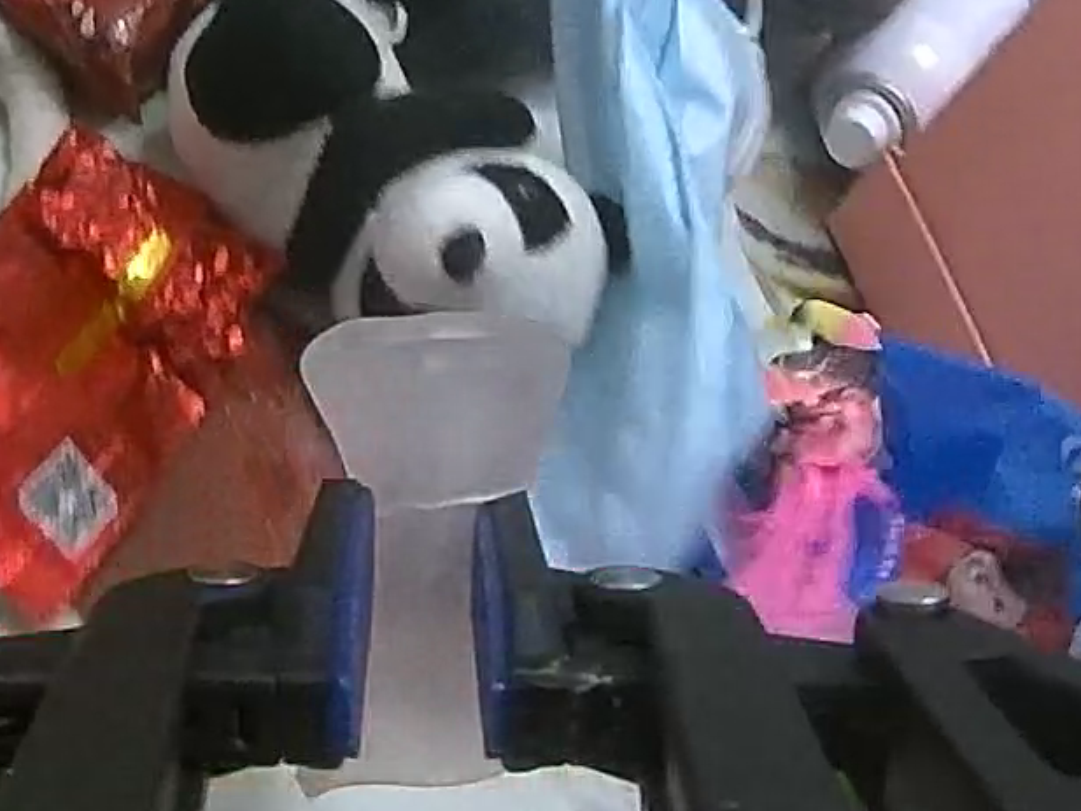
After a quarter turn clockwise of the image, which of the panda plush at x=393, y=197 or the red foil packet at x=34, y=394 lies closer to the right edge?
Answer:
the panda plush
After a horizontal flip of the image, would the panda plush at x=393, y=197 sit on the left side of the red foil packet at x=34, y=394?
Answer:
yes
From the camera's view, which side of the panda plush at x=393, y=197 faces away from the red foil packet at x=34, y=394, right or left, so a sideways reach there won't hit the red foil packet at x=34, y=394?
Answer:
right
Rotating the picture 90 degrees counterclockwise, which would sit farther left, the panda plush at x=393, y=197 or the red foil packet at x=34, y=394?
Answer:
the panda plush
